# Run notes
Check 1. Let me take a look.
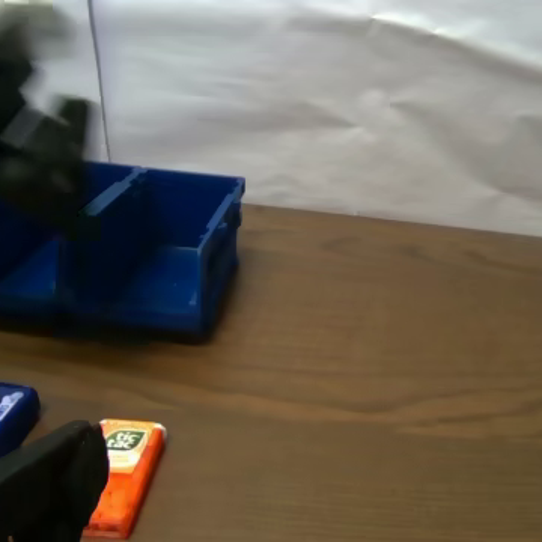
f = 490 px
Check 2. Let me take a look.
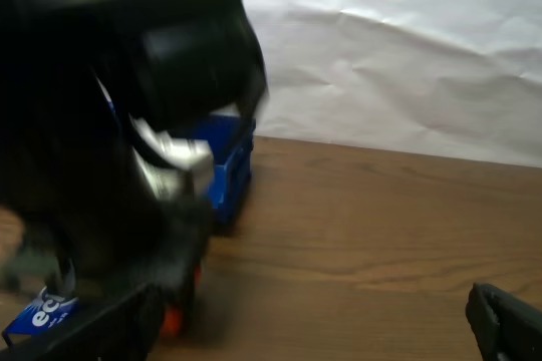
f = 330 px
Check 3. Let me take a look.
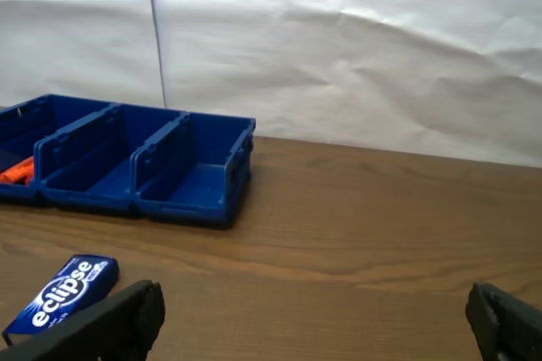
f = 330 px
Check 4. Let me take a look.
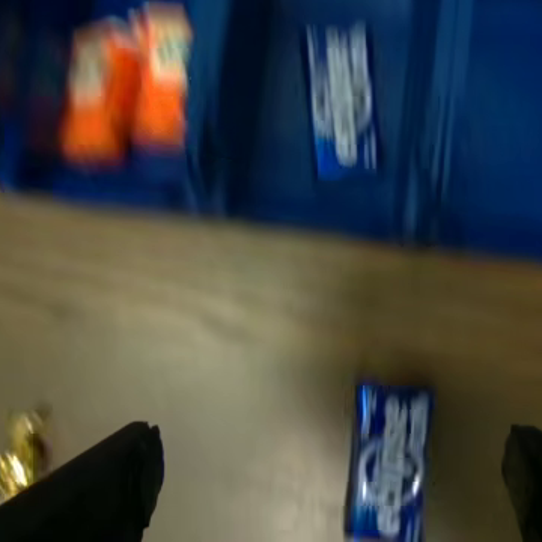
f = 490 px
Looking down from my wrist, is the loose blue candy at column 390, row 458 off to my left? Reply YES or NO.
NO
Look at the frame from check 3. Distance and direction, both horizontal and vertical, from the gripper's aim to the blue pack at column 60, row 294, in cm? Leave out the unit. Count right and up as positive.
(-19.9, -11.9)
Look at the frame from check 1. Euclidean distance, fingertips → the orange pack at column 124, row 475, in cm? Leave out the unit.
20.4
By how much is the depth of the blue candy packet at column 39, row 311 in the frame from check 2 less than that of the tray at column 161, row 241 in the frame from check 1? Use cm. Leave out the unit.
24.9
